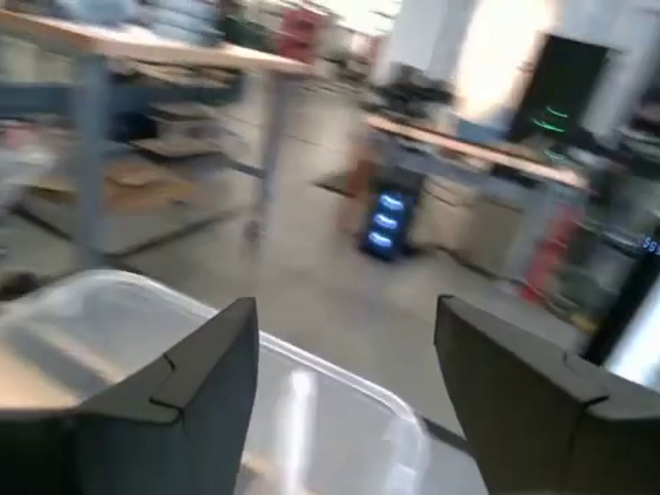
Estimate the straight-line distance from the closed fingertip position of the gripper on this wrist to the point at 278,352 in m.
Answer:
0.209

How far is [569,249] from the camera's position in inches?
114.06

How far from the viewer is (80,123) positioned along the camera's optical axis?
129.8cm

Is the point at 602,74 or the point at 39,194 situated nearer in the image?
the point at 39,194

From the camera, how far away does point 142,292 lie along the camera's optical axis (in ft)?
1.112

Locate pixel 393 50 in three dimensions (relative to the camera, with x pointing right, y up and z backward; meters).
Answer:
(0.514, 1.604, -3.643)

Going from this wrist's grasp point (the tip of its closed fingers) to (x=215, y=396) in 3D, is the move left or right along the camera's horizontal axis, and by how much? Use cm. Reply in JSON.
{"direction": "left", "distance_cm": 2.2}

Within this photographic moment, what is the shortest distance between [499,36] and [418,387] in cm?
283.9

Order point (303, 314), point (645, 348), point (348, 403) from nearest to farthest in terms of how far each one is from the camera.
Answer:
1. point (348, 403)
2. point (645, 348)
3. point (303, 314)

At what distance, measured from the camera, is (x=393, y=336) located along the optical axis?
192.6cm

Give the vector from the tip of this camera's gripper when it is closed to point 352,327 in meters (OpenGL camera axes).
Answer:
(0.089, -0.322, -1.792)

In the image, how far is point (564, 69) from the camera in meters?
2.536

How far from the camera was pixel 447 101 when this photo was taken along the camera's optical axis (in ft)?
9.628

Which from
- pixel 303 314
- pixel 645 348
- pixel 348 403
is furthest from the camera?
pixel 303 314

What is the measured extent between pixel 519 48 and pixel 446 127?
1129 mm

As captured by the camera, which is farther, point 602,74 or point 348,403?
point 602,74

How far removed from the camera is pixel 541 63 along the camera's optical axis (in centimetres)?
257.9

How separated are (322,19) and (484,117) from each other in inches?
81.28

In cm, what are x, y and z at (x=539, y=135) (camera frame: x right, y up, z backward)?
(121.5, 65.3, -266.3)

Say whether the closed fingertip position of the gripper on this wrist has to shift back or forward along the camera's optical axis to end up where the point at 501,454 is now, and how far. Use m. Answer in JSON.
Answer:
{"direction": "back", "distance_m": 0.030}

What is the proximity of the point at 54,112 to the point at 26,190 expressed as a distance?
416 millimetres

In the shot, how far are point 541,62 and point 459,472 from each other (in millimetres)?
2256

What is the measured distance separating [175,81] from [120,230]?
840 millimetres

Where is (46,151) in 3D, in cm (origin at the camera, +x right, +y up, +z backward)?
(-103.9, 34.9, -155.2)

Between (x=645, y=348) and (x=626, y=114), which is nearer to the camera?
(x=645, y=348)

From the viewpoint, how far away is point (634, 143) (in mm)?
2500

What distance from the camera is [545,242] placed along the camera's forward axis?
2746 millimetres
